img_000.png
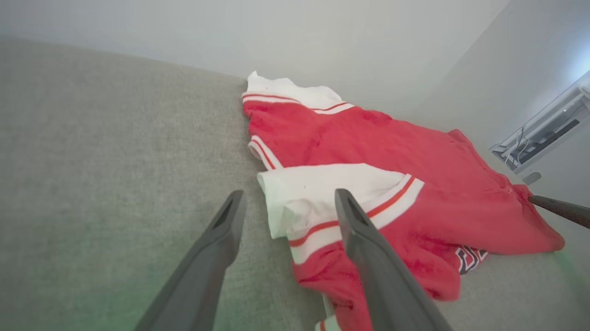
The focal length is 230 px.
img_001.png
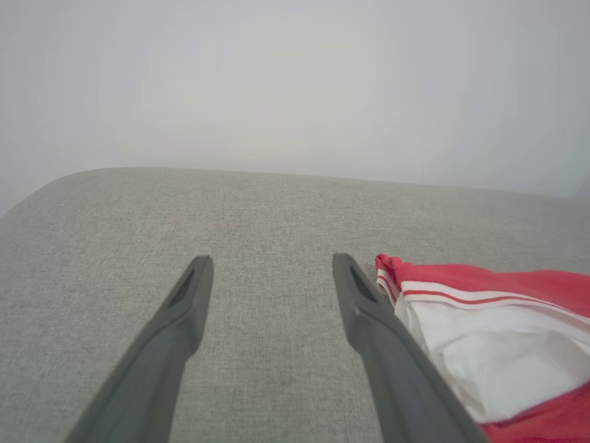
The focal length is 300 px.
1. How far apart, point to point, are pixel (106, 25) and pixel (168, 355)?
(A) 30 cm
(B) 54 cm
B
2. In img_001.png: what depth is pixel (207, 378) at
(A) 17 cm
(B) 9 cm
A
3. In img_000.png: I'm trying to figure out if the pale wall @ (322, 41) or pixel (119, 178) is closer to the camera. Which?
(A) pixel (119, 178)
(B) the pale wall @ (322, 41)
A
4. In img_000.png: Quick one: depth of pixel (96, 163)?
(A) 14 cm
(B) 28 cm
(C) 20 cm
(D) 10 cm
A
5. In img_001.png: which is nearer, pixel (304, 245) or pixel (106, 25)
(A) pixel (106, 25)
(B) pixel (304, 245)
B
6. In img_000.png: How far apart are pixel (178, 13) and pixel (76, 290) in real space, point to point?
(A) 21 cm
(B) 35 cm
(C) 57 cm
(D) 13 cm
B
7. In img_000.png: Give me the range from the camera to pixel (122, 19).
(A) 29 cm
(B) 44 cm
A
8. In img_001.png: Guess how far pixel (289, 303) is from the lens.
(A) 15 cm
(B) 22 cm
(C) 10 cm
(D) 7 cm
B
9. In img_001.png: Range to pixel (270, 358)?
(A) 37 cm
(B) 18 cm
B
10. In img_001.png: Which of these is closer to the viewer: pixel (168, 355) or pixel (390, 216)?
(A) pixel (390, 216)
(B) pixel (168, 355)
B
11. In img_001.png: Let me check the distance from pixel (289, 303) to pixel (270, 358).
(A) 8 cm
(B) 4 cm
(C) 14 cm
B
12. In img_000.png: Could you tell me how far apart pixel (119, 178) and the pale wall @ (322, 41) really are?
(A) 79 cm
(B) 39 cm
B
